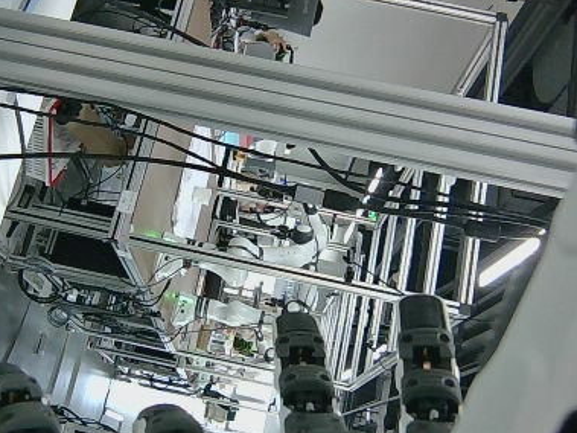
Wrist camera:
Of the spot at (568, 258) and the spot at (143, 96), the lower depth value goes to the spot at (568, 258).
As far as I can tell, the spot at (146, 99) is 59.0cm from the camera.
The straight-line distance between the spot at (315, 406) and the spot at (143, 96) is 42.0cm.
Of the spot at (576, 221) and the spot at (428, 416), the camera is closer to the spot at (576, 221).
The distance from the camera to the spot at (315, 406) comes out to 22.4cm.
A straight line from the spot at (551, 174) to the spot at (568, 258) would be 53.1cm long.
